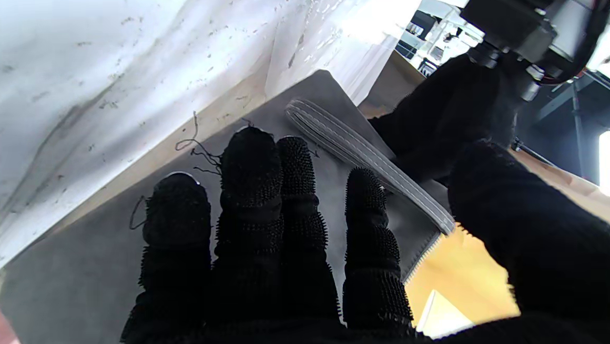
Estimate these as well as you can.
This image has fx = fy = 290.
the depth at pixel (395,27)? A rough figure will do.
Looks like 62 centimeters.
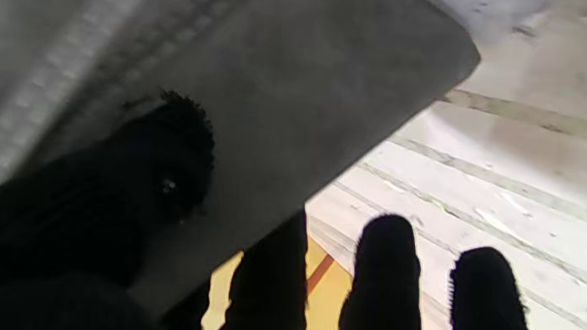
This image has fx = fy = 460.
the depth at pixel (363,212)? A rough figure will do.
Looks like 39 centimeters.
